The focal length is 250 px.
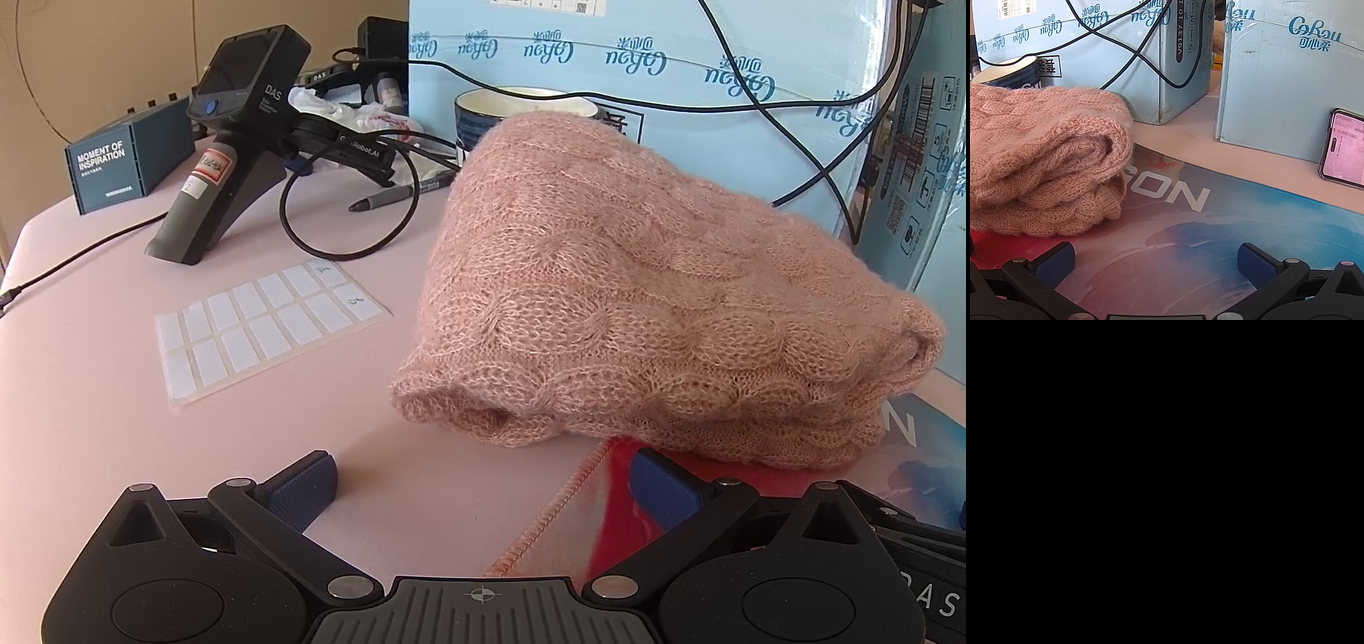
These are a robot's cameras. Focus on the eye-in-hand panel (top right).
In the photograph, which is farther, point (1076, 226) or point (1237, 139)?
point (1237, 139)

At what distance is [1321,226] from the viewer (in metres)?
0.172

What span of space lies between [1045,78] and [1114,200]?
30.7cm

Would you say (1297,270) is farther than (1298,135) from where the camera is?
No

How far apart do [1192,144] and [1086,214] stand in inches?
6.27

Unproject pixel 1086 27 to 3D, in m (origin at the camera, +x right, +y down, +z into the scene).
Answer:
(-0.089, -0.154, 0.250)

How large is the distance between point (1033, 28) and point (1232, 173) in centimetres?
36.5

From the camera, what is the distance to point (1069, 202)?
146 millimetres

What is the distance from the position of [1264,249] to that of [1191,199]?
69mm

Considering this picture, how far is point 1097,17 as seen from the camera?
0.881 ft

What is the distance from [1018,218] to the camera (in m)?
0.140

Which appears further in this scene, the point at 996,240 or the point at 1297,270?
the point at 996,240

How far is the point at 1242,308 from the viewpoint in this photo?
0.190 ft

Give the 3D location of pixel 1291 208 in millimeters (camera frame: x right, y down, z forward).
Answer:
(104, 38, 190)

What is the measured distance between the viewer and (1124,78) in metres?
0.296

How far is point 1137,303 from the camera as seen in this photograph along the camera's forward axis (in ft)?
0.395

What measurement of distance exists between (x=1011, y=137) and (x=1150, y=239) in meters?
0.114

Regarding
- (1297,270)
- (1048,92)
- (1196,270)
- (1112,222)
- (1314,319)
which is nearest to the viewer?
(1314,319)

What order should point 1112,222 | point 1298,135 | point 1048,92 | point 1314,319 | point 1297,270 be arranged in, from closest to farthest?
point 1314,319 < point 1297,270 < point 1112,222 < point 1048,92 < point 1298,135

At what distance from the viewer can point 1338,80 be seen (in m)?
0.201

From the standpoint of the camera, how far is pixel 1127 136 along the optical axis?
13.7cm

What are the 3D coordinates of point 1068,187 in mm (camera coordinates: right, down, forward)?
(-57, 15, 138)

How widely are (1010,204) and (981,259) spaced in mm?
51
